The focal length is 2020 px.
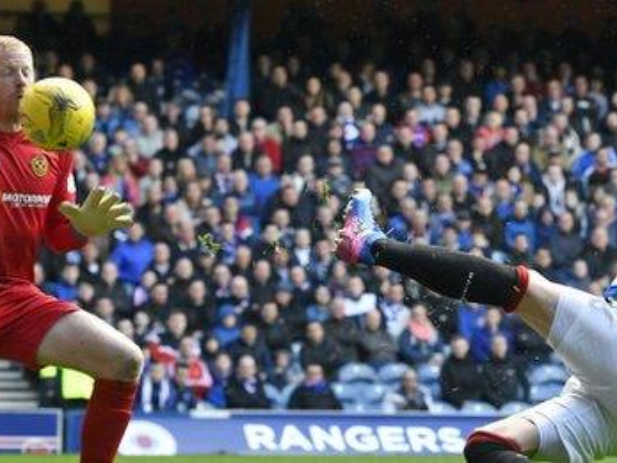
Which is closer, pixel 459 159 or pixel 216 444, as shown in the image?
pixel 216 444

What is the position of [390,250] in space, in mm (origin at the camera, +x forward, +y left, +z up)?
(7005, -283, -65)

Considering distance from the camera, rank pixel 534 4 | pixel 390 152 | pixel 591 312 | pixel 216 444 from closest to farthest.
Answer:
1. pixel 591 312
2. pixel 216 444
3. pixel 390 152
4. pixel 534 4

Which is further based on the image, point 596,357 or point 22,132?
point 22,132

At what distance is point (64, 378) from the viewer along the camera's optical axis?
54.8 ft

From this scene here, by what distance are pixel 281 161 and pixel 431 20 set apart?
138 inches

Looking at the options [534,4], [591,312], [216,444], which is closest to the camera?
[591,312]

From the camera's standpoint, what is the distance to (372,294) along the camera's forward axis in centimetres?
1854

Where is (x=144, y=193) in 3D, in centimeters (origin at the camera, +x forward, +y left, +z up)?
(1894, 153, 36)

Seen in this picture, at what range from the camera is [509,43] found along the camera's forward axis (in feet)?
71.3

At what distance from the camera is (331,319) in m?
18.2

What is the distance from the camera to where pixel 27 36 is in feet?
67.1

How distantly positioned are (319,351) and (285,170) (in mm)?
2222

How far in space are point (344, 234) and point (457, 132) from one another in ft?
43.7

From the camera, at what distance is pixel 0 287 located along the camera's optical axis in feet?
28.3

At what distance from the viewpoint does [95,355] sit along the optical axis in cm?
846

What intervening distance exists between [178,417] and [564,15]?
356 inches

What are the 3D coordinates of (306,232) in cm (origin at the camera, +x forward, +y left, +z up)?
(1827, 2, -1)

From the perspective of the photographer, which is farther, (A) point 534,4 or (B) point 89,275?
(A) point 534,4

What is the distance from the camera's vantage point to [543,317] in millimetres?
7031

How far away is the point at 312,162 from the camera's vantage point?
1883 cm

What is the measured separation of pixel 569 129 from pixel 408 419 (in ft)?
17.1

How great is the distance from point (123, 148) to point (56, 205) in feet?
33.7
